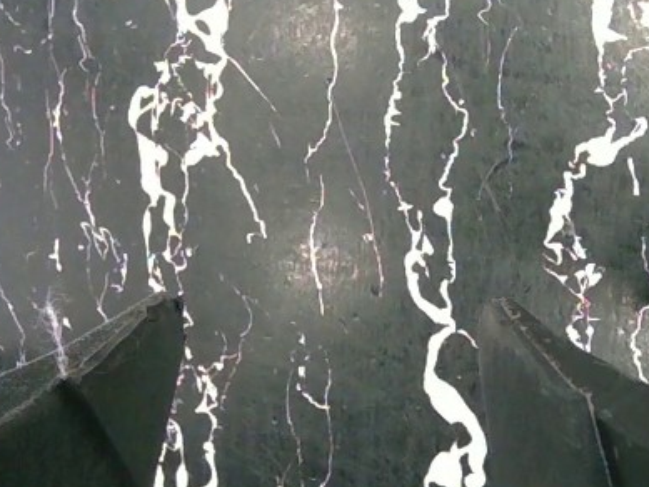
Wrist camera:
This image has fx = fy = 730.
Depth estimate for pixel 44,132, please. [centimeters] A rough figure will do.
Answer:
Pixel 44,132 appears at a camera distance of 36 centimeters.
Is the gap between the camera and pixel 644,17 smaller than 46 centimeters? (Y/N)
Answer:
Y
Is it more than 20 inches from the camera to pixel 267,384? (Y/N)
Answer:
N
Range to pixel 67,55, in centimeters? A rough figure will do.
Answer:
From where the picture was taken, pixel 67,55 is about 34 centimeters away.
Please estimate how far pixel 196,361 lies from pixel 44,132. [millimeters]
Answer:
The vector from pixel 196,361 to pixel 44,132 has a length of 138 millimeters.
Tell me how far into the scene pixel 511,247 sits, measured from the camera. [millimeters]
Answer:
The camera sees pixel 511,247 at a depth of 237 millimeters.
